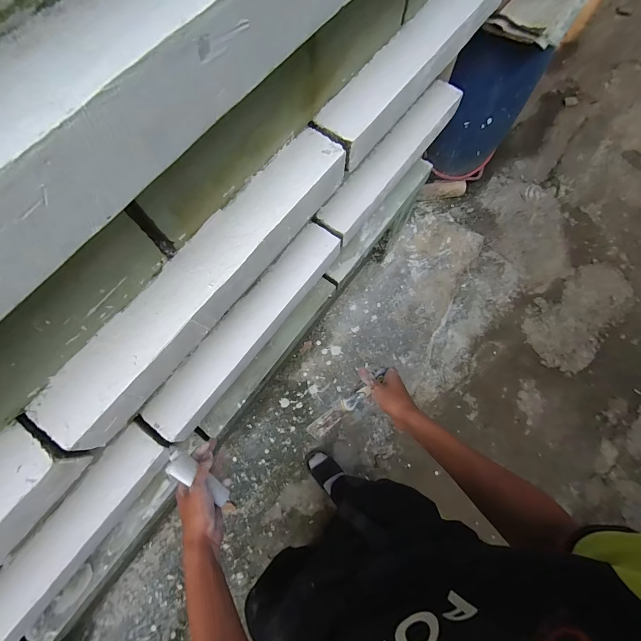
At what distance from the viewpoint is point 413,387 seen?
1489 mm

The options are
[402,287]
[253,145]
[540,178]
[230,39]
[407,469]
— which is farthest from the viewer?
[540,178]

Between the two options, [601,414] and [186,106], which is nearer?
[186,106]

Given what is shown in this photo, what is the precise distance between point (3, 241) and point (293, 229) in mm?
397

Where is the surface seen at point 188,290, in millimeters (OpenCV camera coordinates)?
(-191, -44, 465)

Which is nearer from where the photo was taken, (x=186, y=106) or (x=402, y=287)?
(x=186, y=106)

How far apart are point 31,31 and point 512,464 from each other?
1707mm

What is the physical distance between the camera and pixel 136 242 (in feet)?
1.345

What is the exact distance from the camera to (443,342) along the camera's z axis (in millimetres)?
1554

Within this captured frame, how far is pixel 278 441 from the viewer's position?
1.410m

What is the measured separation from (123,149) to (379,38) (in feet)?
1.852

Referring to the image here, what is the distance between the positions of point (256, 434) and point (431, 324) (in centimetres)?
96.7

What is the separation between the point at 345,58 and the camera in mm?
529

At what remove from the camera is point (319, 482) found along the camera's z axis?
135.7 centimetres

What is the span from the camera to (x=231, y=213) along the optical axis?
0.503 metres

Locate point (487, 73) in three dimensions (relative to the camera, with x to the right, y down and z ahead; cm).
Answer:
(60.2, -89.0, 116.2)

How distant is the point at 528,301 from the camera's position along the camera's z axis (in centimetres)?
160.4

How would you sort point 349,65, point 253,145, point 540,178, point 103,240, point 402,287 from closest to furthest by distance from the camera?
point 103,240 → point 253,145 → point 349,65 → point 402,287 → point 540,178

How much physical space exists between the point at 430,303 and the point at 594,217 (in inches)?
40.64

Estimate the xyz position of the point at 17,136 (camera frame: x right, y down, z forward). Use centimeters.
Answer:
(-18.3, -11.1, 19.5)

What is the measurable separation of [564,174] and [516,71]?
3.032 feet

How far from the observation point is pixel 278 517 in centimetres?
132.6
